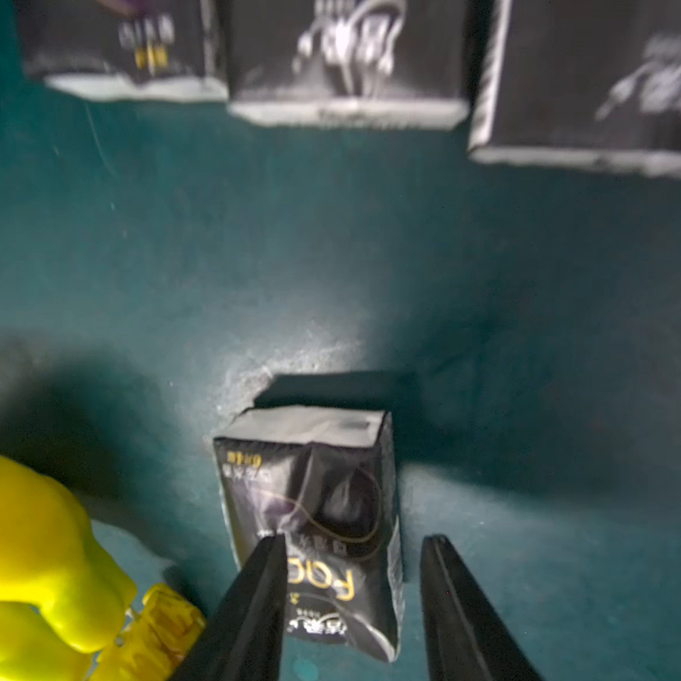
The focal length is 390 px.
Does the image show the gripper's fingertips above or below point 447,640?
above
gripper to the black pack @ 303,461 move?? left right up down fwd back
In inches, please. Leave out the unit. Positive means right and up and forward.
-0.4, 0.8, 0.5
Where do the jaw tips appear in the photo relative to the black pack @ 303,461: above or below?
below
